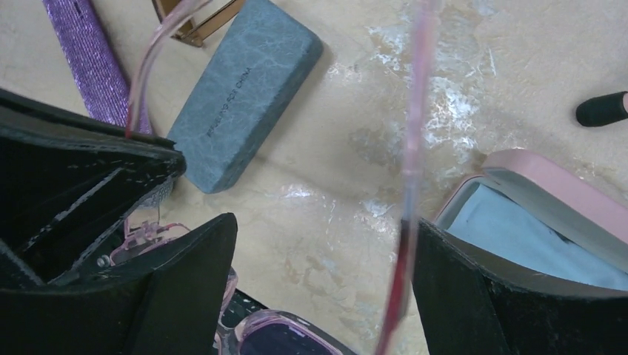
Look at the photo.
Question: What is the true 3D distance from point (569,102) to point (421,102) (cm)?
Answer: 10.0 cm.

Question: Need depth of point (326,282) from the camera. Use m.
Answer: 0.294 m.

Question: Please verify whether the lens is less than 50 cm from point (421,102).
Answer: Yes.

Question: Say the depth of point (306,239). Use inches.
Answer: 11.6 in.

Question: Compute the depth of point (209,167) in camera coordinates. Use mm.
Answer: 273 mm.

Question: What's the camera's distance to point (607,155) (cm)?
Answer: 22.1 cm.

